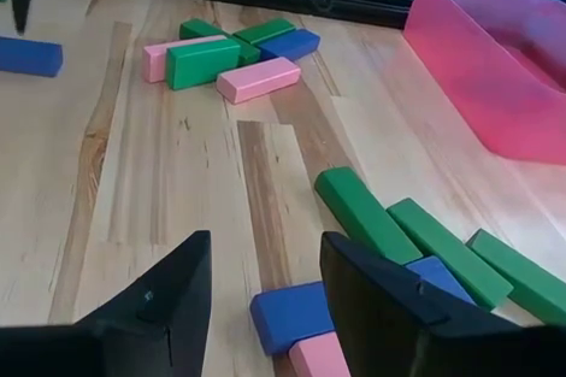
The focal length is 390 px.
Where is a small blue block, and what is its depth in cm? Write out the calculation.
Location: (288, 310)
Edge pixels: (284, 288), (297, 341)
Apparent size = √((297 − 284)² + (341 − 288)²) = 55 px
Real size ≈ 2.4 cm
Distance = focal length × real size ÷ apparent size = 390 × 2.4 ÷ 55 = 17.0 cm
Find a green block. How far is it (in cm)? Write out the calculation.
Location: (559, 305)
Edge pixels: (522, 307), (545, 271)
Apparent size = √((545 − 522)² + (307 − 271)²) = 43 px
Real size ≈ 2.4 cm
Distance = focal length × real size ÷ apparent size = 390 × 2.4 ÷ 43 = 21.8 cm
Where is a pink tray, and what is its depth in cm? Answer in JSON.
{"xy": [518, 76], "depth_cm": 29.8}
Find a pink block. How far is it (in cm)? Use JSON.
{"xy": [318, 360], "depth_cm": 16.2}
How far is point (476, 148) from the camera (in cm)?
32.9
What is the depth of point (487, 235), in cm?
23.4
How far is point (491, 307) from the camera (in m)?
0.202
